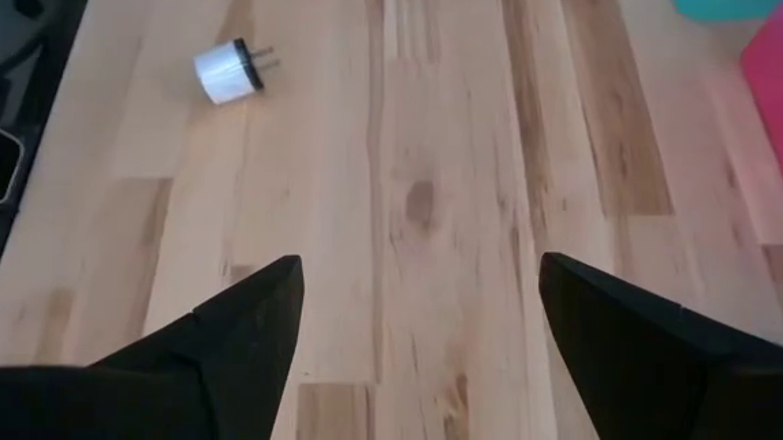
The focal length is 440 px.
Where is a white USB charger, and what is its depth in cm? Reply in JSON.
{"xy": [227, 73], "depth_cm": 27.6}
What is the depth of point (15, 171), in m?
0.268
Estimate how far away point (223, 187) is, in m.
0.276
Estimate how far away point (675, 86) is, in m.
0.300
